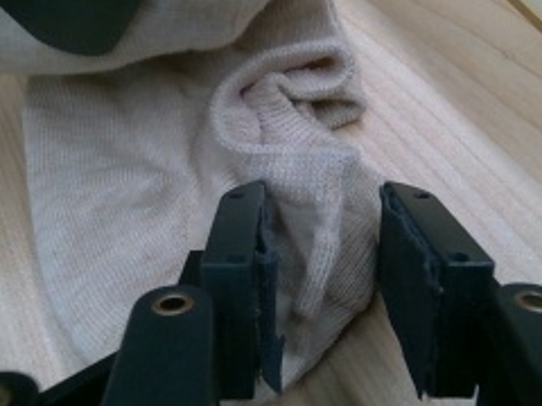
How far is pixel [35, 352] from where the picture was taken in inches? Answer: It's 4.2 inches away.
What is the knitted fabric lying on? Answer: A pale wooden surface
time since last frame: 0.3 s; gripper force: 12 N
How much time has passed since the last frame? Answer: 0.3 s have passed since the last frame.
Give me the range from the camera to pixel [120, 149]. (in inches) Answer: 4.5 inches or so.
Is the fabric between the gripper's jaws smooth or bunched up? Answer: Bunched up
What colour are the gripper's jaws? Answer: Black
